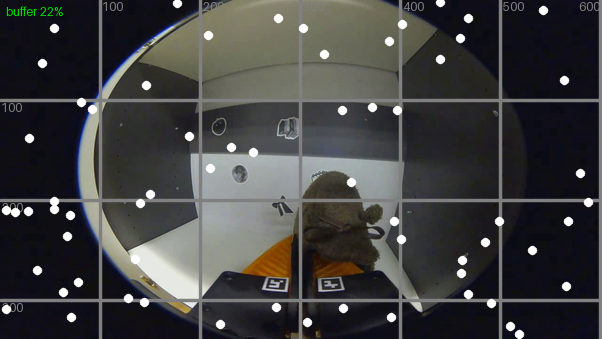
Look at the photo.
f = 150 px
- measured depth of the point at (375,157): 258 millimetres.
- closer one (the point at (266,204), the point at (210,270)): The point at (210,270).
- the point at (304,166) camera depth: 280 millimetres.
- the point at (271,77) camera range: 261 millimetres.
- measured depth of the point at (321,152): 272 millimetres.
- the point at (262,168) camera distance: 292 millimetres.
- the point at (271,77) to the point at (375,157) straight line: 291 millimetres.
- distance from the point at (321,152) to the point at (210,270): 316 millimetres.
